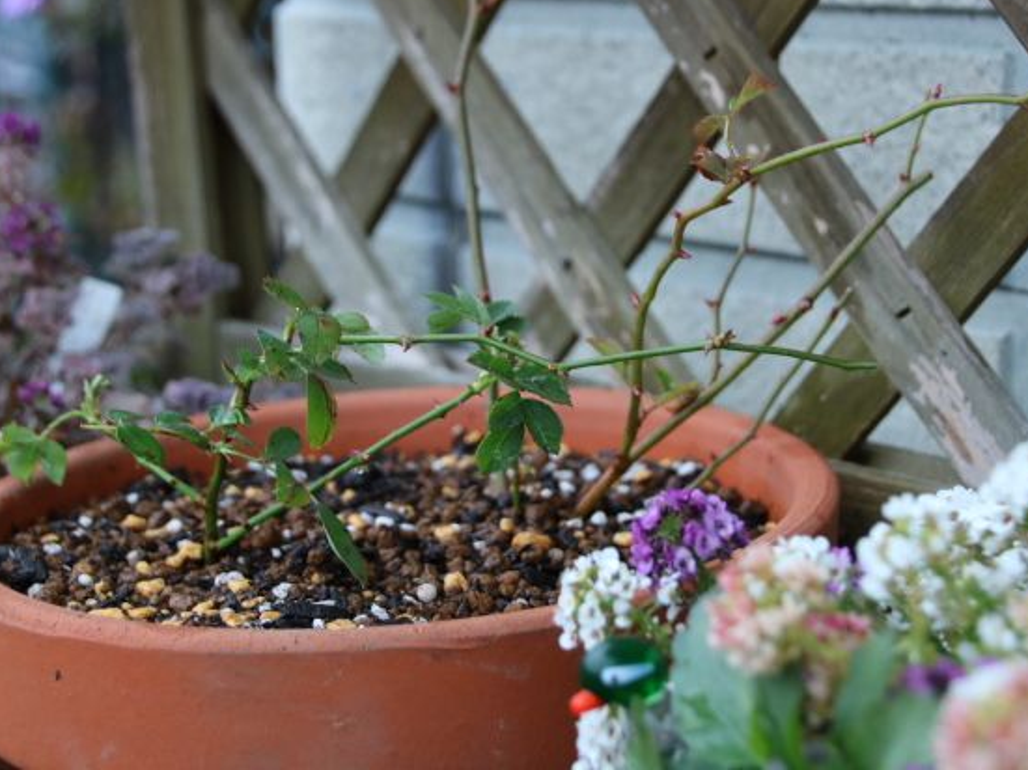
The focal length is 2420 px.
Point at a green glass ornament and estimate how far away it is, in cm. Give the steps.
Location: (624, 670)
Endpoints: (581, 668), (666, 673)
Size in the image = √((666 − 581)² + (673 − 668)²) = 85 px
True size ≈ 2.3 cm
Distance = focal length × true size ÷ size in the image = 2420 × 2.3 ÷ 85 = 65.5 cm
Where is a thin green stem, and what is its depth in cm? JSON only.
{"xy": [958, 103], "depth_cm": 75.7}
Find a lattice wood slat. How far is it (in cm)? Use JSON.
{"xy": [291, 170], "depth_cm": 119.8}
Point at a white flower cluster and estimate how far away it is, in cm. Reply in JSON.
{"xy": [943, 558], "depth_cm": 63.2}
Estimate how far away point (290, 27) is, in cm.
137.8
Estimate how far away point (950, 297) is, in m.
0.898
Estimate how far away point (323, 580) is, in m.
0.835
